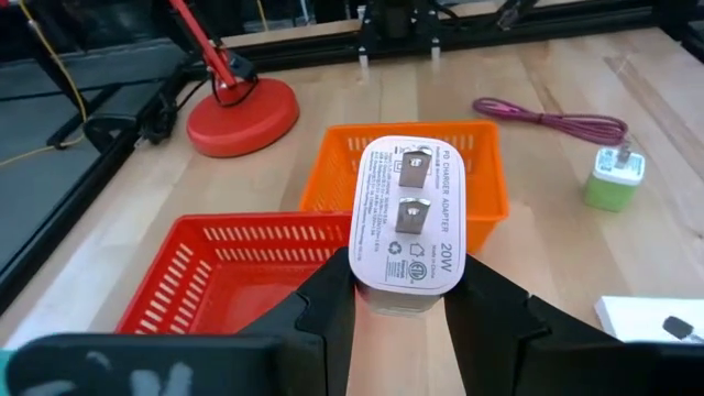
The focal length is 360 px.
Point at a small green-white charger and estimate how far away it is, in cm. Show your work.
Pixel: (614, 179)
Endpoints: (605, 209), (628, 141)
Size in pixels = √((628 − 605)² + (209 − 141)²) = 72 px
Actual size ≈ 5.8 cm
Depth = focal length × actual size / size in pixels = 360 × 5.8 / 72 = 29.0 cm
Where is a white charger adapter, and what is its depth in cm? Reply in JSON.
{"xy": [409, 211], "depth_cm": 8.4}
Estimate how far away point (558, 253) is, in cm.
27.5
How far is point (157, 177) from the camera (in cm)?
43.0
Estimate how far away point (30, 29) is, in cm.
204.8
